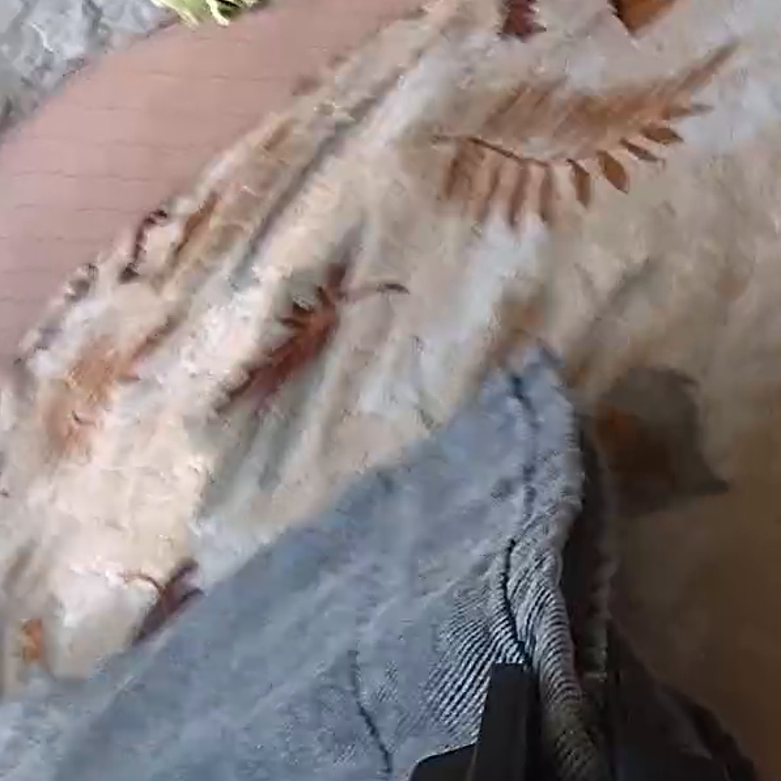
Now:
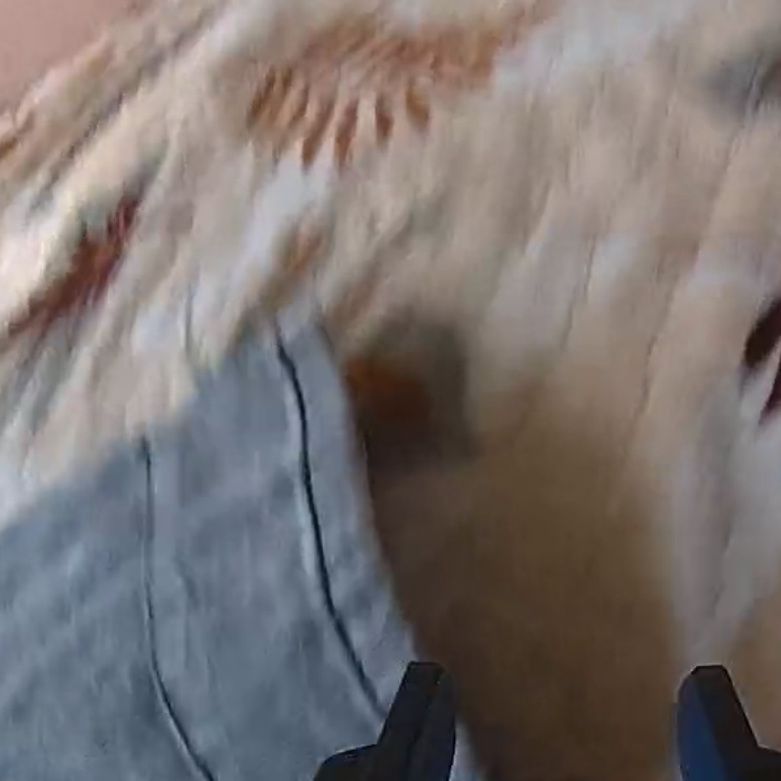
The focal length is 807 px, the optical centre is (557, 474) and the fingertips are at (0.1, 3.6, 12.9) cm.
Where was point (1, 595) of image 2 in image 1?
[243, 624]
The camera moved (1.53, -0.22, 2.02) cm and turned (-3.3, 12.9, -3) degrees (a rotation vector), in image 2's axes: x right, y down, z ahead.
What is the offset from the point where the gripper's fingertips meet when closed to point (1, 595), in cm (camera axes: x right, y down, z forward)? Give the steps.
Same point in image 1: (243, 624)
Lens distortion: too large to triangulate
Depth by eye ≈ 20.6 cm
Right of the camera ≈ -17.4 cm
Down from the camera ≈ 3.8 cm
From the fingertips = (right, down, depth) - fingertips = (-17.4, 3.8, 20.6) - (0.1, 3.6, 12.9) = (-17.5, 0.2, 7.7) cm
Between the fingers? no
